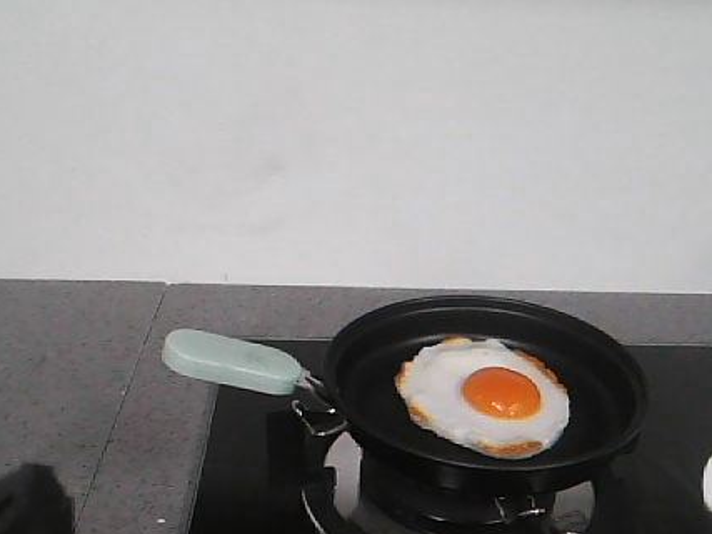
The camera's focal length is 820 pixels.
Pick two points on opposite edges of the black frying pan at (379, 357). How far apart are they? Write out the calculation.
True size ≈ 22.8 cm
Edges: (166, 353), (642, 415)
Apparent size = √((642 − 166)² + (415 − 353)²) = 480 px
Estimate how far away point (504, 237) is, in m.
0.69
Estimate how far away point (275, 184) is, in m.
0.66
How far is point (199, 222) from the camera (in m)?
0.67
